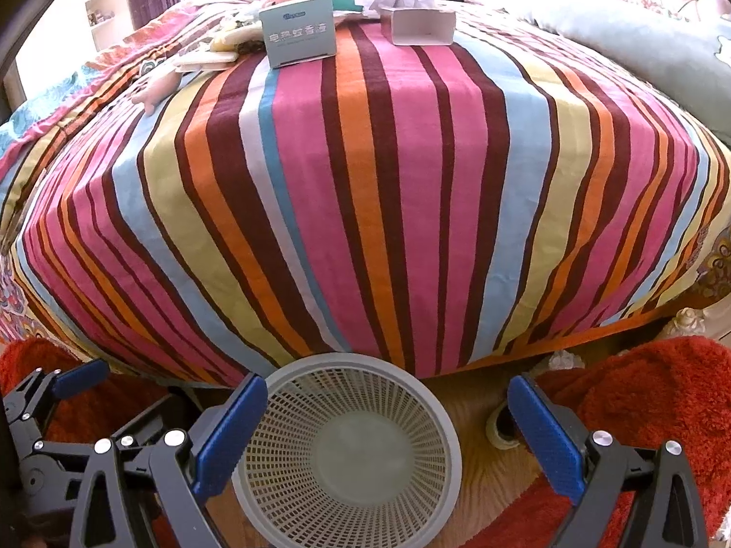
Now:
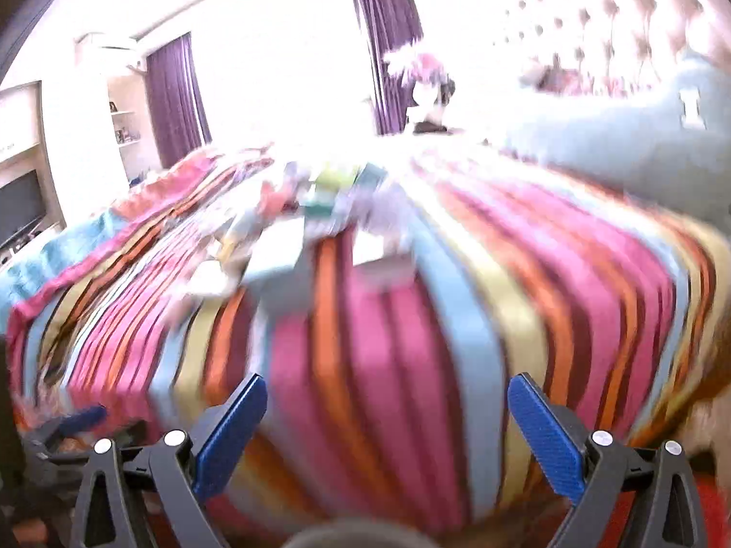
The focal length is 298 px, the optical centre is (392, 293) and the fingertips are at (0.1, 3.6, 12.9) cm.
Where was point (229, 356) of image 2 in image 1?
[218, 102]
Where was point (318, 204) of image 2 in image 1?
out of view
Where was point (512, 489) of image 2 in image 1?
[515, 328]
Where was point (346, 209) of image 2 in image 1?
out of view
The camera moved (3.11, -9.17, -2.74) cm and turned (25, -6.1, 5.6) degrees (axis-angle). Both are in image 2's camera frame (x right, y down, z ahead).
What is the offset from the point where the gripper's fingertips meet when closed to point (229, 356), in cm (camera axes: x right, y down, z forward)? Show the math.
Same point in image 1: (218, 102)
Lens distortion: too large to triangulate
Depth by eye ≈ 21.2 cm
Right of the camera ≈ -13.3 cm
Down from the camera ≈ 5.1 cm
From the fingertips = (right, down, depth) - fingertips = (-13.3, 5.1, 21.2) - (0.1, 3.6, 12.9) = (-13.4, 1.5, 8.3) cm
Between the fingers? no
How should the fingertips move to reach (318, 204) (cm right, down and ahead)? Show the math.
Same point in image 1: out of view, so can't triangulate
Depth by eye ≈ 33.0 cm
Right of the camera ≈ -8.7 cm
Down from the camera ≈ -10.5 cm
From the fingertips = (right, down, depth) - fingertips = (-8.7, -10.5, 33.0) - (0.1, 3.6, 12.9) = (-8.8, -14.1, 20.1) cm
Between the fingers? no
